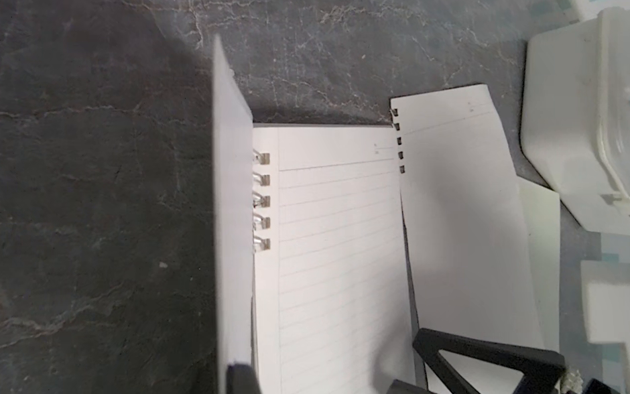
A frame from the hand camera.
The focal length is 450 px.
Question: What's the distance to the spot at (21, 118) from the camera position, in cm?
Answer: 14.0 cm

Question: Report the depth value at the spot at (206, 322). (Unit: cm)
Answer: 20.6 cm

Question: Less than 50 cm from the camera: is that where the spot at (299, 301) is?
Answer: yes

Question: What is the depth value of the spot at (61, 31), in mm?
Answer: 150 mm

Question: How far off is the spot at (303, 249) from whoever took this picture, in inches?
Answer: 10.0 in

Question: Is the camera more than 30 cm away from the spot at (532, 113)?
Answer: yes

